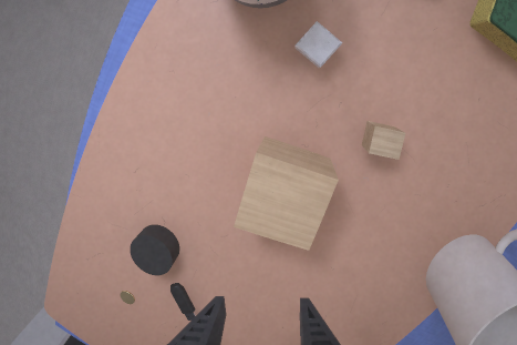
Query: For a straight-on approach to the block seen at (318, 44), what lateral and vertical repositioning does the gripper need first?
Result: Needs 3.2 cm to the right and 11.9 cm up to point at the block seen at (318, 44).
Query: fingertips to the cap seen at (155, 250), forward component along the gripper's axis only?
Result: About 13.4 cm.
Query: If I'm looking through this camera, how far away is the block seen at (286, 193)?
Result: Close to 21.1 cm.
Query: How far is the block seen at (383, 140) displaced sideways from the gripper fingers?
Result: Around 8.1 cm to the right.
